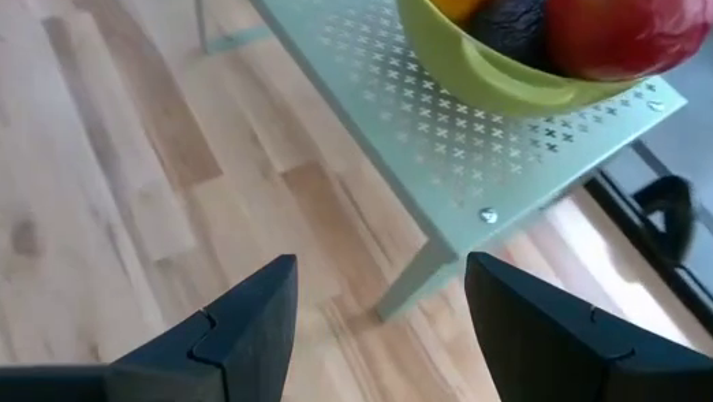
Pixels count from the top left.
Can you confirm the green strainer bowl near x=501, y=77 lies to the right of the end effector? Reply YES or NO.
YES
How far ahead of your fingertips is the green strainer bowl near x=501, y=77, counting only the way the gripper faces? Give it in centimeters. Leave out the unit.
10.2
Up or down in the image to point at the green strainer bowl near x=501, y=77?
up
